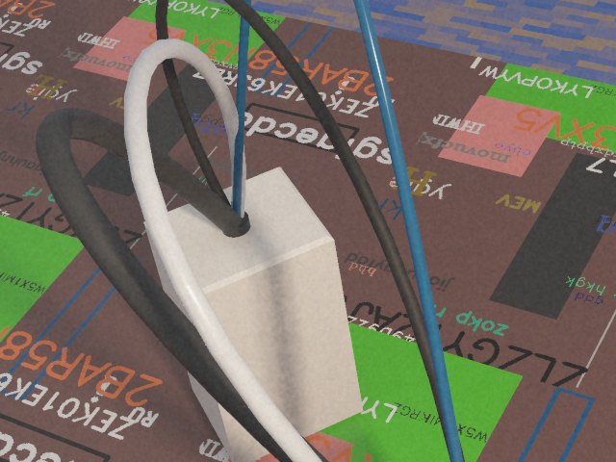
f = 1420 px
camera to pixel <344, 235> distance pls Roughly 78.5 cm
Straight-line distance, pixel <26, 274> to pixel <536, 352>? Roughly 28.8 cm
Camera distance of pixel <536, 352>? Roughly 70.4 cm
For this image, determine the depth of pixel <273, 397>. Roughly 65.6 cm
